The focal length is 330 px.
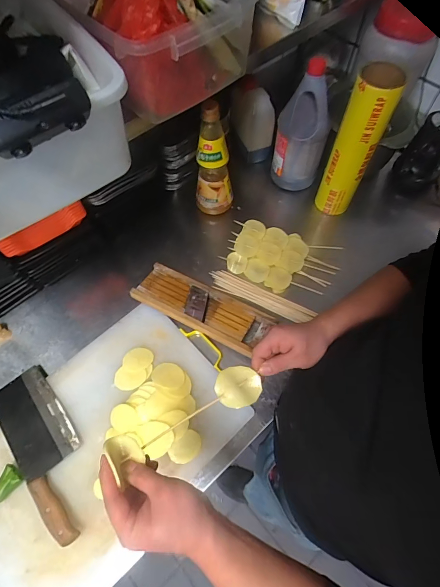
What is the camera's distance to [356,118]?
641 millimetres

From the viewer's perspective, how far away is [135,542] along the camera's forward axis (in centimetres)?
31.6

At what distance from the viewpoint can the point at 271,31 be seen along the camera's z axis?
69.4 centimetres

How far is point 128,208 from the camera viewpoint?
81.6cm

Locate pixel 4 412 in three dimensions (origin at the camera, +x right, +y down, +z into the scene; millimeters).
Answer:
(-407, 225, 623)

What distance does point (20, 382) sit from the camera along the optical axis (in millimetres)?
648

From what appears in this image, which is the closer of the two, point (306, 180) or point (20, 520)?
point (20, 520)

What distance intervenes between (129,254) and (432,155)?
0.78 meters

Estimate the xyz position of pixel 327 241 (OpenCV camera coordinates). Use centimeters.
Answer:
(29.8, -14.4, 91.8)

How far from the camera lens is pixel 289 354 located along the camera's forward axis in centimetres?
44.0

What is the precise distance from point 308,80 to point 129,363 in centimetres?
68.2

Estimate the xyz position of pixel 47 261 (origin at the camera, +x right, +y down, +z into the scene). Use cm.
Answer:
(-37.4, -6.9, 71.3)

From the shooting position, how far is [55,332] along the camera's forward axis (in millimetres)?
719

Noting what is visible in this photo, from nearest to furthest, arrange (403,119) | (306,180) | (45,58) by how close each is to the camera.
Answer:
(45,58) < (306,180) < (403,119)

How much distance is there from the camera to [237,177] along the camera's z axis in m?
0.91

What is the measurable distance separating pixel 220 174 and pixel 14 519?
0.77 meters

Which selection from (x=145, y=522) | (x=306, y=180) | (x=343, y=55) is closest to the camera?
(x=145, y=522)

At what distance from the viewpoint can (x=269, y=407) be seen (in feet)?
2.11

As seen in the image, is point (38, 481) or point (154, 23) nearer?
point (154, 23)

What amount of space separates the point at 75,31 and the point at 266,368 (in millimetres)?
515

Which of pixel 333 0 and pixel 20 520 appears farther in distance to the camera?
pixel 333 0

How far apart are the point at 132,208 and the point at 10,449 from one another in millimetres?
566

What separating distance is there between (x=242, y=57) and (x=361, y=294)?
470mm
